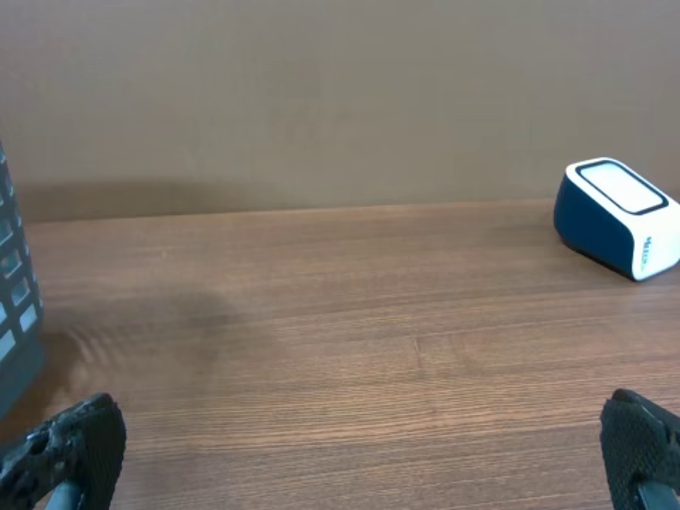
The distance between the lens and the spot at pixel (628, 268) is 17 in.
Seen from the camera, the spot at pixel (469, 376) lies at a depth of 14 in.
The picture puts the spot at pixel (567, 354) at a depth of 14 in.
